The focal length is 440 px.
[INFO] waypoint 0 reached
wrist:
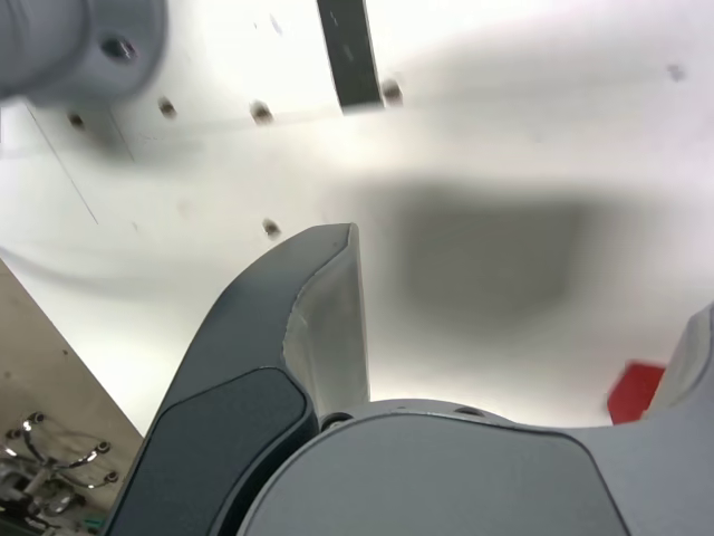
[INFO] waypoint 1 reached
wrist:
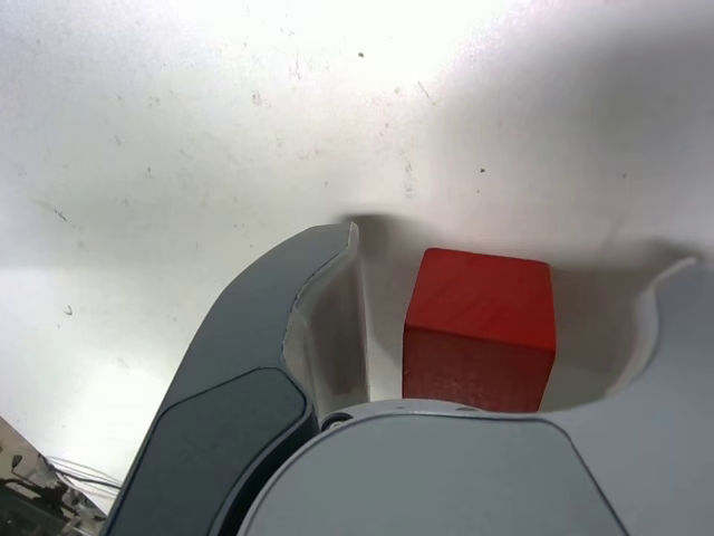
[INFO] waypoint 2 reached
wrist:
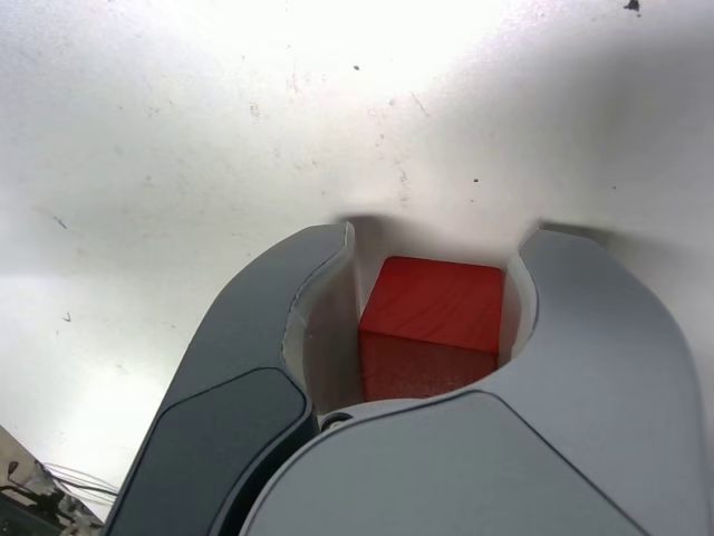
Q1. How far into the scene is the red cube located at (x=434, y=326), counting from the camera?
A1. approximately 124 mm

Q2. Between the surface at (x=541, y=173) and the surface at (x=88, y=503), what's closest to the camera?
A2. the surface at (x=541, y=173)

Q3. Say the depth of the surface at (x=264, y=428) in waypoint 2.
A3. approximately 66 mm

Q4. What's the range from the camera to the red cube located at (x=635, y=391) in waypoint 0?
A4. approximately 257 mm

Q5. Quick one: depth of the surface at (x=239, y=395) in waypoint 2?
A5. approximately 72 mm

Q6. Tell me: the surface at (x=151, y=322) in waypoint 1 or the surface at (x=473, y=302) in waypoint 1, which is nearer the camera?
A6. the surface at (x=473, y=302) in waypoint 1

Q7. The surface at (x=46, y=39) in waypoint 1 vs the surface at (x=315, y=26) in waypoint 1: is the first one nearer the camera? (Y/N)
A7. N

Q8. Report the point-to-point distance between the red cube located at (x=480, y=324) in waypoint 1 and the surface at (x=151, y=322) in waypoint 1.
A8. approximately 181 mm

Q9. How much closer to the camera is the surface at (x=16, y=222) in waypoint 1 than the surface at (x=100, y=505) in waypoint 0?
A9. 2432 mm

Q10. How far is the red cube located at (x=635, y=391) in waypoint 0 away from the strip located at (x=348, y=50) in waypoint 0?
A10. approximately 248 mm

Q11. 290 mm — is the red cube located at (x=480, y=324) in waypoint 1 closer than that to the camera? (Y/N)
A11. Y

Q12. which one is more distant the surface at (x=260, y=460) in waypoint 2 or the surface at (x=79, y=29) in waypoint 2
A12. the surface at (x=79, y=29) in waypoint 2

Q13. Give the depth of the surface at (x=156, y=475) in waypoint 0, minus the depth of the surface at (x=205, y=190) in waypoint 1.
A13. -104 mm

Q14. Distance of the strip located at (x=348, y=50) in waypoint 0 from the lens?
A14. approximately 186 mm

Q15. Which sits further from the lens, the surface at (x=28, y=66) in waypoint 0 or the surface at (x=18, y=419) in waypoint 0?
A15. the surface at (x=18, y=419) in waypoint 0

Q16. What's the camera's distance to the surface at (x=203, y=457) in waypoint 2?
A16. approximately 63 mm

